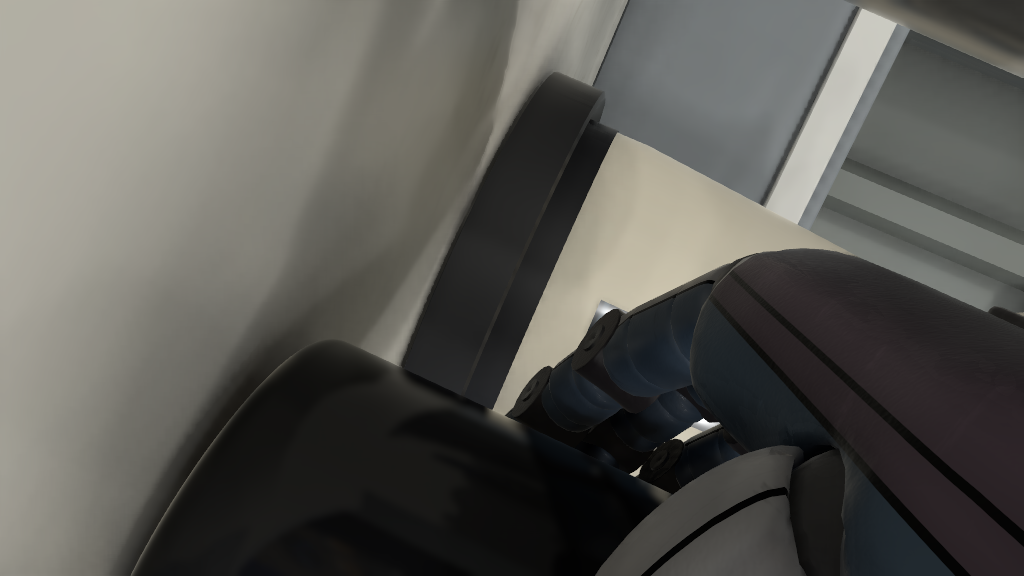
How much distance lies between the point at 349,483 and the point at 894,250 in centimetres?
69.3

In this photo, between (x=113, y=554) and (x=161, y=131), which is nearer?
(x=161, y=131)

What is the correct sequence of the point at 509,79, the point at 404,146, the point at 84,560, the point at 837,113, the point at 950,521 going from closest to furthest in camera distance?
the point at 950,521
the point at 84,560
the point at 404,146
the point at 509,79
the point at 837,113

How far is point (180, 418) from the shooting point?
0.387 ft

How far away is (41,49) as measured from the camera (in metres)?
0.06

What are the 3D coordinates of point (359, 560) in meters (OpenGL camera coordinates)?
(-0.020, -0.036, -0.117)

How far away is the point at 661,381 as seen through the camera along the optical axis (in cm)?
13.8

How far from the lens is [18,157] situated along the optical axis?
0.06 m

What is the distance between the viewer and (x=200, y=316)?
11.0 centimetres

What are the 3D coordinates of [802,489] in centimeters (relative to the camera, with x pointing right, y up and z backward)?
(2.5, -1.7, -7.6)

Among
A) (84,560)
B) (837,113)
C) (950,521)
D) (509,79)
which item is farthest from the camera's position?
(837,113)

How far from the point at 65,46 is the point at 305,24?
0.137ft

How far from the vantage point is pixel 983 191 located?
0.71 meters

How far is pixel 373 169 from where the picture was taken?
0.517 ft

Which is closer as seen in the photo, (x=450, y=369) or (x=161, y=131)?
(x=161, y=131)

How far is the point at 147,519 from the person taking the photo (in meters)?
0.12

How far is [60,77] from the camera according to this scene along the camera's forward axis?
0.07 meters

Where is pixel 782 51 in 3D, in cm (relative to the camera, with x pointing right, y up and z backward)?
(17.3, 15.1, -57.0)

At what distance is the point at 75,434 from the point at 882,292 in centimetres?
8.4

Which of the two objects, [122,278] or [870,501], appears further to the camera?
[122,278]

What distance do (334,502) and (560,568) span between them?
0.105ft

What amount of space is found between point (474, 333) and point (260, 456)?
15.9cm

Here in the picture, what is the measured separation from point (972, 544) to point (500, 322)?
0.23 m
